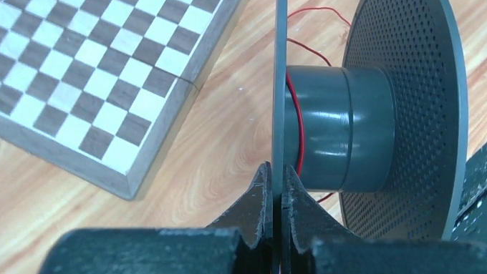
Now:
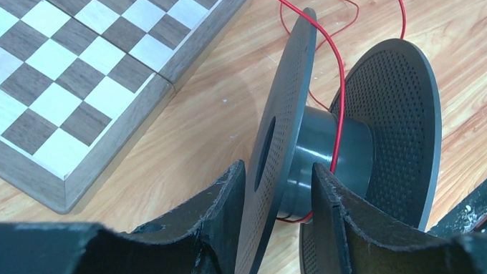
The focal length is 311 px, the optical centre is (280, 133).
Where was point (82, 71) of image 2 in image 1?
[123, 88]
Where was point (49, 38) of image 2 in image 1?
[96, 67]
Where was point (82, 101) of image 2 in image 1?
[127, 112]
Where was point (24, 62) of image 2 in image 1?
[83, 90]
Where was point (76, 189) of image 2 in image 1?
[135, 181]
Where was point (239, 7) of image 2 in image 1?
[238, 4]
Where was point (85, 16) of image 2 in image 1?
[117, 44]
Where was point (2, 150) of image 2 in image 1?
[81, 159]
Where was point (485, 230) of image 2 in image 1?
out of view
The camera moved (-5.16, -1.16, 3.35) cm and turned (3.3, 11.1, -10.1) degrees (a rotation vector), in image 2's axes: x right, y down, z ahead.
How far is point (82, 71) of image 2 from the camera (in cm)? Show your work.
Match in image 1: (123, 88)
Lens distortion: small
Corrected for the turn = (123, 88) rotated by (-3.3, -11.1, 10.1) degrees = (51, 66)
Disparity in x = 51 - 82 = -31 px
Pixels from centre = 51 - 280 = -229 px
Depth = (focal length · move right - pixels from centre · move ahead) / disparity = (311 · (-5.16) - (-229) · 3.35) / (-31) = (-1604.76 - (-767.15)) / (-31) = -837.61 / (-31) = 27.0 cm
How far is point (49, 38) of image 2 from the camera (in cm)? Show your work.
Match in image 1: (96, 67)
Lens distortion: small
Corrected for the turn = (96, 67) rotated by (-3.3, -11.1, 10.1) degrees = (23, 36)
Disparity in x = 23 - 49 = -26 px
Pixels from centre = 23 - 280 = -257 px
Depth = (focal length · move right - pixels from centre · move ahead) / disparity = (311 · (-5.16) - (-257) · 3.35) / (-26) = (-1604.76 - (-860.95)) / (-26) = -743.81 / (-26) = 28.6 cm
